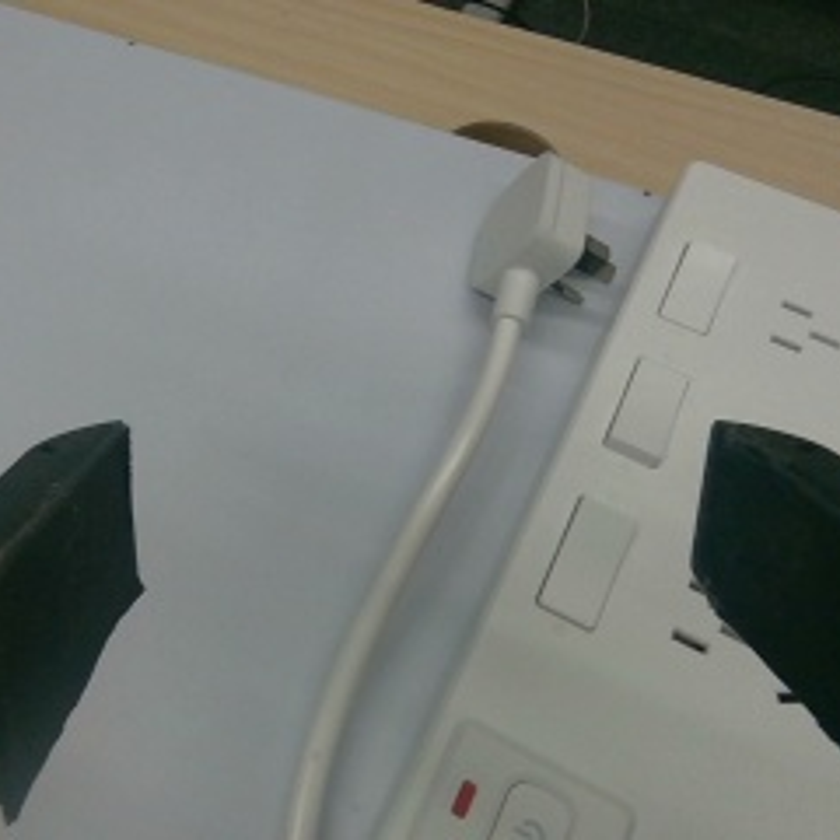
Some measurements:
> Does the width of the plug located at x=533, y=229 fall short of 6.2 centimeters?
yes
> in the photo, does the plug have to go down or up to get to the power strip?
down
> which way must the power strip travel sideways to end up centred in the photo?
left
